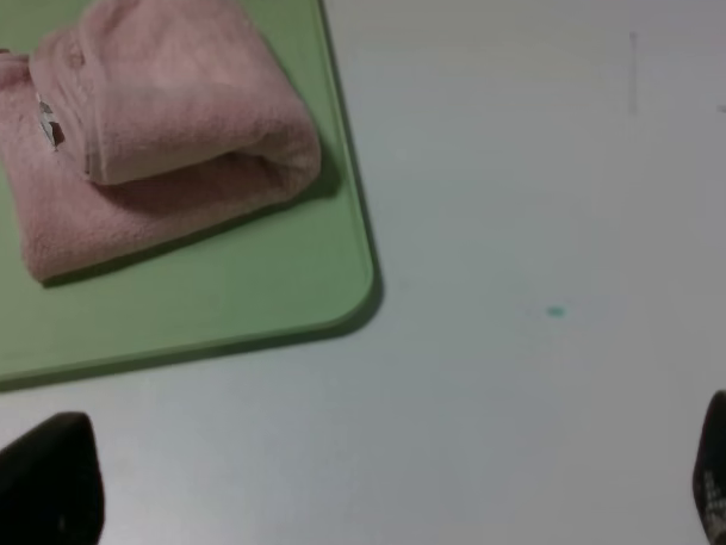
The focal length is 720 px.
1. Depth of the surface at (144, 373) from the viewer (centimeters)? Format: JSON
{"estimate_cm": 38.7}
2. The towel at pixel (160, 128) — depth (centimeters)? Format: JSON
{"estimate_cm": 38.7}
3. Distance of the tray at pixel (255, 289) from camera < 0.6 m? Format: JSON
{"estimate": true}
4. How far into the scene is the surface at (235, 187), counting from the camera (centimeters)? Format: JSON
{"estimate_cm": 42.7}
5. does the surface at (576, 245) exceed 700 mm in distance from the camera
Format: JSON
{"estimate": false}
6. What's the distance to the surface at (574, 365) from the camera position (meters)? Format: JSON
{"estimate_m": 0.382}
